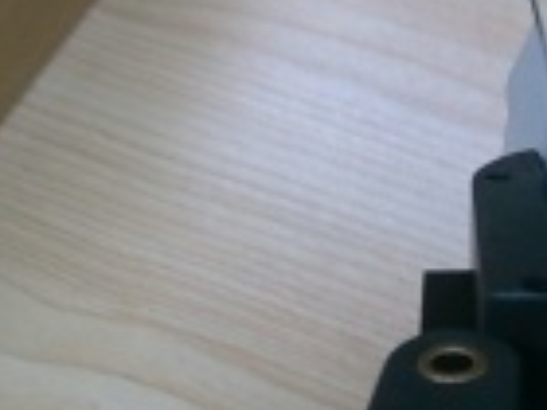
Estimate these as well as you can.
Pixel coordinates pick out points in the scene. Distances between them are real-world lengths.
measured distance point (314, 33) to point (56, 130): 7 cm
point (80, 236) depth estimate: 22 cm
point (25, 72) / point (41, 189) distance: 3 cm
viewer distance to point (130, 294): 21 cm
